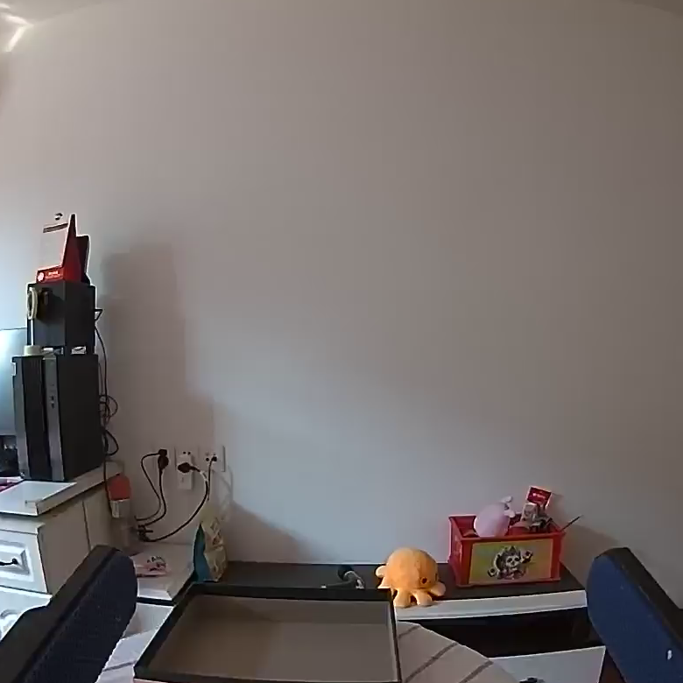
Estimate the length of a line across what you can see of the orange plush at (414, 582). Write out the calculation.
Actual size ≈ 18.8 cm
Endpoints: (389, 554), (433, 604)
Size in the image = √((433 - 389)² + (604 - 554)²) = 67 px
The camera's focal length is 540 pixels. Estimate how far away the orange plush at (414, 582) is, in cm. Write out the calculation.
Depth = focal length × actual size / size in the image = 540 × 18.8 / 67 = 151.5 cm
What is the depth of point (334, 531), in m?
1.732
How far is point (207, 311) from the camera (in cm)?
169.8
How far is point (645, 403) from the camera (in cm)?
171.5
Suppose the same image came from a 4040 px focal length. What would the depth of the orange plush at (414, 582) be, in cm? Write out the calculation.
Depth = focal length × actual size / size in the image = 4040 × 18.8 / 67 = 1133.6 cm
